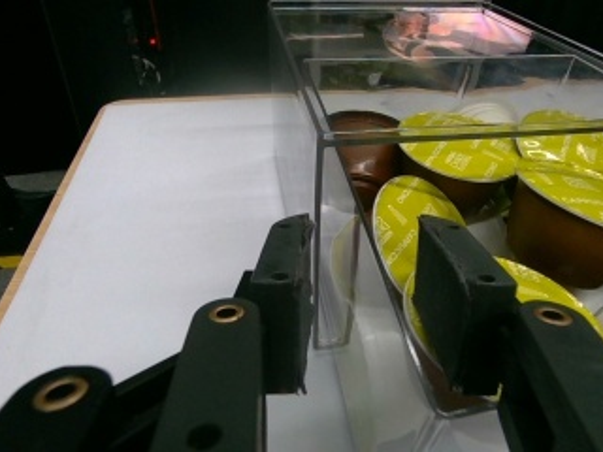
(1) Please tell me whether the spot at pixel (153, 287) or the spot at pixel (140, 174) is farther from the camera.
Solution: The spot at pixel (140, 174).
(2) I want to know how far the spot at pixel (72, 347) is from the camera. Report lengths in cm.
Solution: 23.4cm.
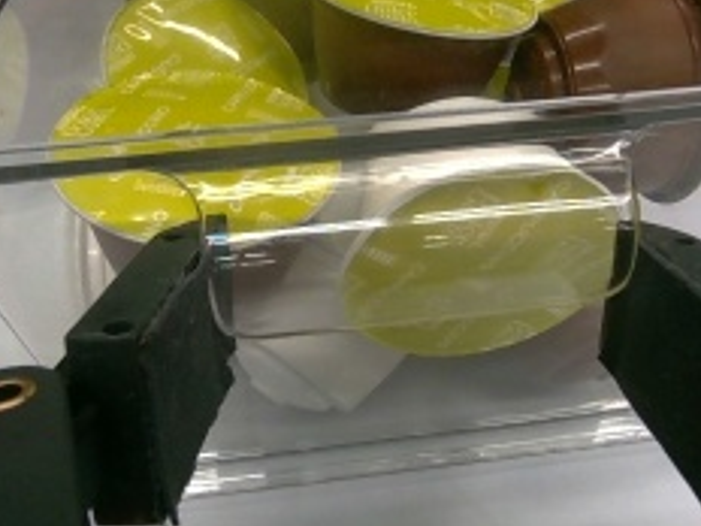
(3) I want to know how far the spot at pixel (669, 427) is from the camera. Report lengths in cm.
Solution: 8.9cm.
